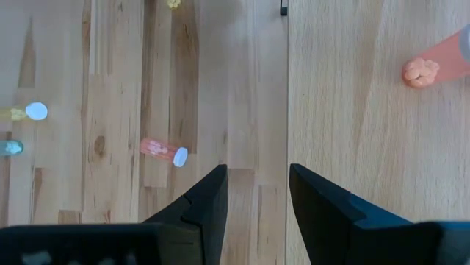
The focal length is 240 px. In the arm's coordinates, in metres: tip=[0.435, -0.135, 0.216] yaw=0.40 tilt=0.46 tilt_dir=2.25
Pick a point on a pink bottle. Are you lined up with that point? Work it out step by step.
Pink bottle: pixel (441, 65)
Where the gripper would land: (268, 159)
Offset right in the image: about 0.105 m
Offset up in the image: about 0.061 m
Image right, in the arm's axes = (cos(yaw), sin(yaw)) = (cos(0.40), sin(0.40)) = (0.921, 0.389)
Image up, in the arm's axes = (-sin(yaw), cos(yaw)) = (-0.389, 0.921)
Move = offset right * image right + offset up * image up = 0.105 * (0.921, 0.389) + 0.061 * (-0.389, 0.921) = (0.073, 0.097) m
Target = tip + move = (0.435, -0.135) + (0.073, 0.097) = (0.508, -0.038) m
Distance to move = sqrt(0.073^2 + 0.097^2) = 0.121 m
Lined up (within 0.02 m)? 0.121 >= 0.02, so no
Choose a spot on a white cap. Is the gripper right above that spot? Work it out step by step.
White cap: pixel (180, 158)
Where the gripper would land: (268, 159)
Offset right in the image: about -0.120 m
Offset up in the image: about 0.001 m
Image right, in the arm's axes = (cos(yaw), sin(yaw)) = (cos(0.40), sin(0.40)) = (0.921, 0.389)
Image up, in the arm's axes = (-sin(yaw), cos(yaw)) = (-0.389, 0.921)
Move = offset right * image right + offset up * image up = -0.120 * (0.921, 0.389) + 0.001 * (-0.389, 0.921) = (-0.111, -0.046) m
Target = tip + move = (0.435, -0.135) + (-0.111, -0.046) = (0.324, -0.181) m
Distance to move = sqrt((-0.111)^2 + (-0.046)^2) = 0.120 m
Lined up (within 0.02 m)? 0.120 >= 0.02, so no
